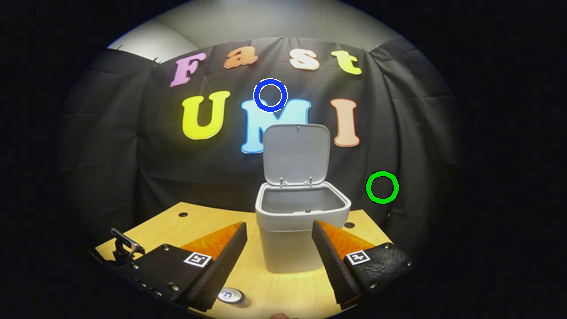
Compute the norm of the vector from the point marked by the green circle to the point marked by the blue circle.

Approximately 898 millimeters.

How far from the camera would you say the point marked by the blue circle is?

The point marked by the blue circle sits about 660 millimeters away.

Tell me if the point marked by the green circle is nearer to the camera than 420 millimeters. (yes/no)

no

